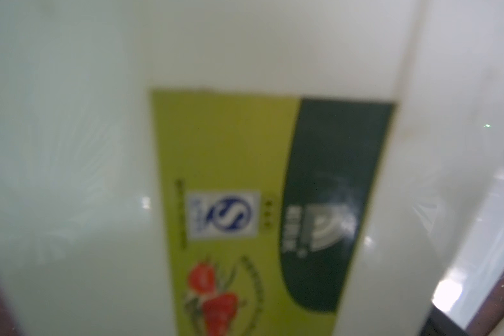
what's the in-plane offset to the blurred label at 224,157 from the tool tip's line -> left by 7 millimeters, up by 71 millimeters
